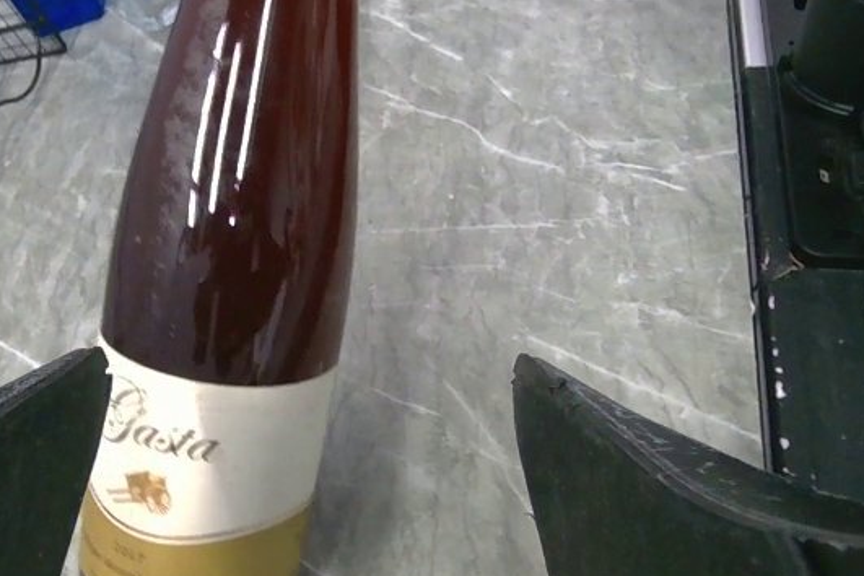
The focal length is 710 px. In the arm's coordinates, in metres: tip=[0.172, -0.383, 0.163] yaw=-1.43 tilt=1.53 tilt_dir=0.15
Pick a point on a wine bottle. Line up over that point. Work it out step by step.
Wine bottle: at (230, 259)
Where the gripper would land: (426, 559)
Error right in the image ≈ -0.022 m
Error up in the image ≈ 0.035 m
Image right, in the arm's axes = (cos(yaw), sin(yaw)) = (cos(-1.43), sin(-1.43)) = (0.140, -0.990)
Image up, in the arm's axes = (-sin(yaw), cos(yaw)) = (0.990, 0.140)
Move = error right * image right + error up * image up = -0.022 * (0.140, -0.990) + 0.035 * (0.990, 0.140) = (0.032, 0.027) m
New position = tip + move = (0.172, -0.383) + (0.032, 0.027) = (0.204, -0.356) m
Length of the move = sqrt(0.032^2 + 0.027^2) = 0.042 m
Lined up before the move (within 0.02 m)? 0.042 >= 0.02, so no
